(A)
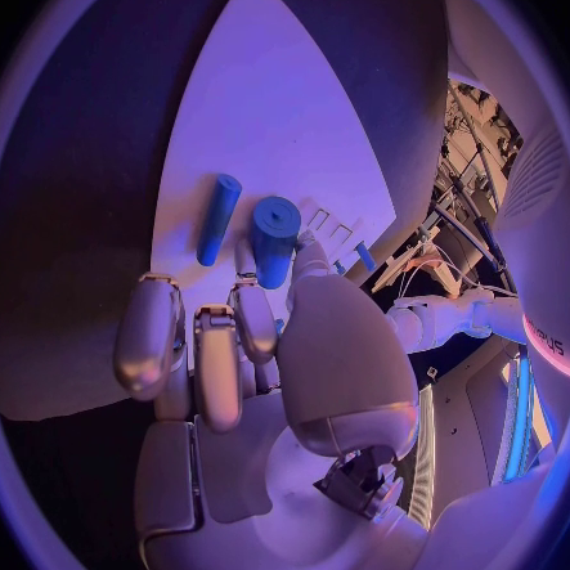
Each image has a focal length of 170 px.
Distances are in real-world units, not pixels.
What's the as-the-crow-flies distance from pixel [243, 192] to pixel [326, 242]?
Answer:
0.103 m
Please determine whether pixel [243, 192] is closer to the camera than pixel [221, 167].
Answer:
no
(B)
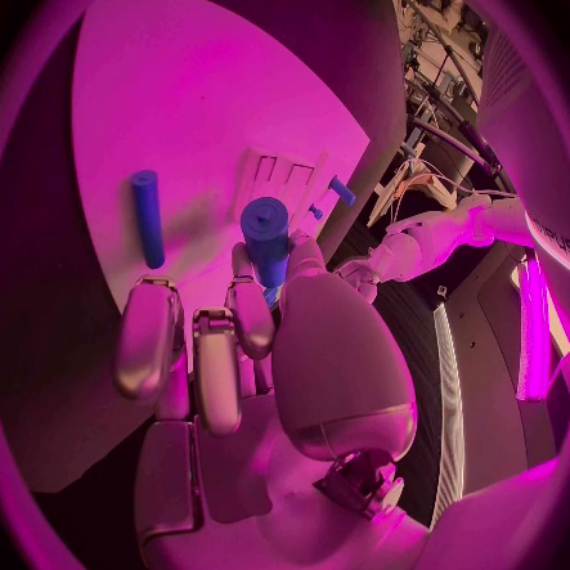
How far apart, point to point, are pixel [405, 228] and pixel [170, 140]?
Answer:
0.445 m
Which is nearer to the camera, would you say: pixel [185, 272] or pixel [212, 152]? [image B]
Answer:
pixel [212, 152]
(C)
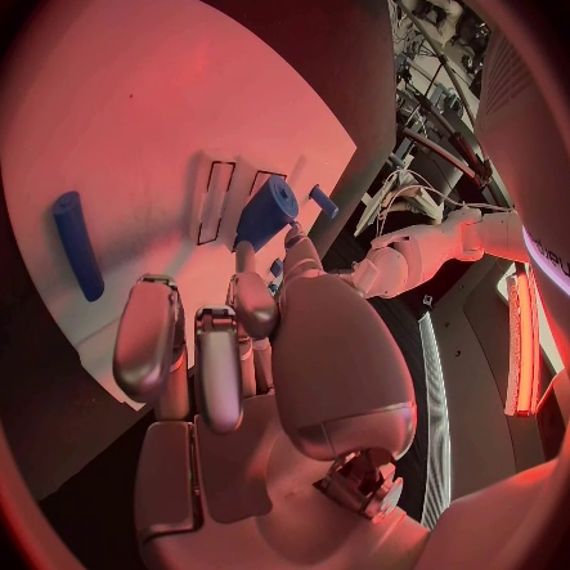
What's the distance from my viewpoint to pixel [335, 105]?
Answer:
0.147 m
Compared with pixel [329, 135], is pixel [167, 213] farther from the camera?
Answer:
no
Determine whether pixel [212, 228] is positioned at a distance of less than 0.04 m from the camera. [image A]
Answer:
no
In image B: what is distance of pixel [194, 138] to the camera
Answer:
0.078 m
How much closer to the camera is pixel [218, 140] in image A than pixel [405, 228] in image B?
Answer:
0.273 m
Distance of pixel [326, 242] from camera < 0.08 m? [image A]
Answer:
no
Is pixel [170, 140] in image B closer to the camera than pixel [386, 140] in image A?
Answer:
yes
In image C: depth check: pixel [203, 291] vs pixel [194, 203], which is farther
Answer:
pixel [203, 291]
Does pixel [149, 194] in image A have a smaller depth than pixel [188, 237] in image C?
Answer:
yes
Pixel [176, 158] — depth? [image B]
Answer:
0.077 m
